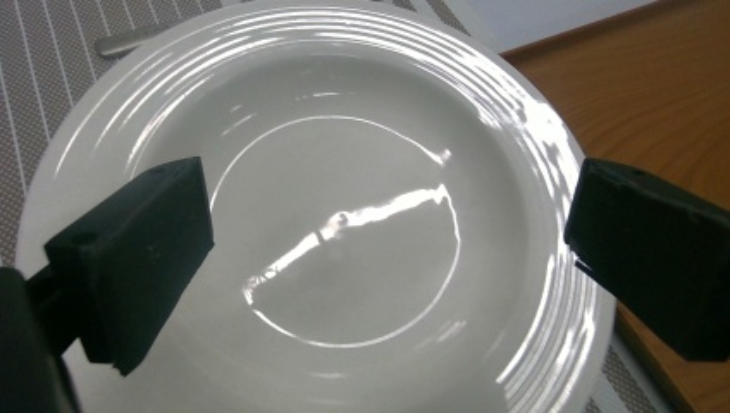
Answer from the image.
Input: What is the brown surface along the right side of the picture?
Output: A wooden surface
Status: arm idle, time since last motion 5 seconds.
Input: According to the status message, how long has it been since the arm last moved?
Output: It has been 5 seconds since the arm last moved.
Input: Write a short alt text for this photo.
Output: A shiny, pale round plate with a ridged rim sits between two dark gripper fingers.
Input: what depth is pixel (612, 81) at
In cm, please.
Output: 23.0 cm.
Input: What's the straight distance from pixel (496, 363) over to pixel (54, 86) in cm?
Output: 23.4 cm.
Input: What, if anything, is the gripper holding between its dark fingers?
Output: The gripper's fingers are wide apart and don't appear to be holding anything.
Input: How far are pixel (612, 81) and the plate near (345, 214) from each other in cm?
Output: 19.2 cm.
